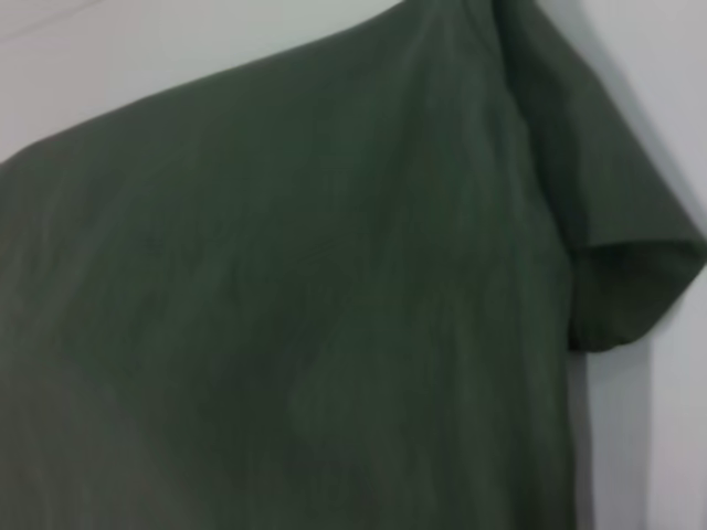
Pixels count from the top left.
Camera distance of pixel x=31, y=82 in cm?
41.0 centimeters
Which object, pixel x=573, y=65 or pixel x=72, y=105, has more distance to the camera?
pixel x=72, y=105
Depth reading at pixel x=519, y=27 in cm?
24.0 centimeters
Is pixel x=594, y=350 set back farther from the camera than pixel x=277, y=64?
nope
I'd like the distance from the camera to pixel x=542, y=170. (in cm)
22.5 centimeters
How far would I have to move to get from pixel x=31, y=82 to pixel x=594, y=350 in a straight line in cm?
36.4 centimeters
